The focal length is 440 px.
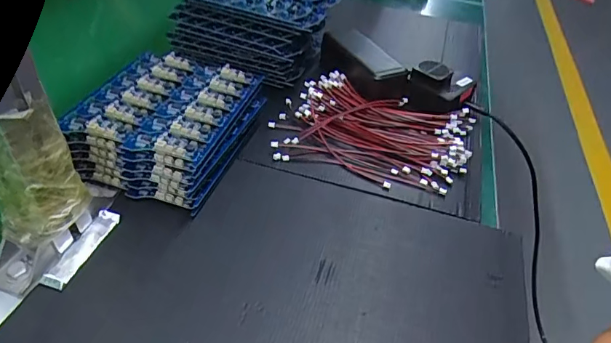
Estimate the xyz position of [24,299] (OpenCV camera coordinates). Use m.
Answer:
(-0.207, 0.094, 0.324)

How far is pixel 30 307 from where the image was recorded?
321 mm

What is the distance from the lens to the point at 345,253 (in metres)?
0.379

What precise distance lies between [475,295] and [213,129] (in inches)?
10.51

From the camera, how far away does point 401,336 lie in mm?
325

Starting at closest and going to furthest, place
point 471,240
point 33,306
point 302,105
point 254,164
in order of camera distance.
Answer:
point 33,306, point 471,240, point 254,164, point 302,105

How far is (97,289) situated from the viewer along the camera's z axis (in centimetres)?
33.3

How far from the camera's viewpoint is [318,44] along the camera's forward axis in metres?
0.621

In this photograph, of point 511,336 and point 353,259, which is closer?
point 511,336

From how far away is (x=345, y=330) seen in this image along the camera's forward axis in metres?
0.325

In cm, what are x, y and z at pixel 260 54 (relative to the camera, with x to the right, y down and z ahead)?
(-5.4, -13.8, 52.0)

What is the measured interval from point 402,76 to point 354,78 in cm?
6.7

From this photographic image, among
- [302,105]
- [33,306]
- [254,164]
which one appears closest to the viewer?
[33,306]

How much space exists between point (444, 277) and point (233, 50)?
35.0 centimetres

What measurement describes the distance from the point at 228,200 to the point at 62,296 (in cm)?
15.1

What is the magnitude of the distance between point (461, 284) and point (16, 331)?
33.8 centimetres

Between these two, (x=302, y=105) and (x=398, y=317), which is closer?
(x=398, y=317)

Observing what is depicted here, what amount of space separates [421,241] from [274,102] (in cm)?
23.1

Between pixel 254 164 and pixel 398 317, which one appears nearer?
pixel 398 317

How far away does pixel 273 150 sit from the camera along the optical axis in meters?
0.463

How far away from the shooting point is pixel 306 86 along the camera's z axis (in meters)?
0.530

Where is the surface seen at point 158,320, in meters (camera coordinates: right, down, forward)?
(-0.105, 0.107, 0.317)

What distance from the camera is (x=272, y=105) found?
0.505 metres
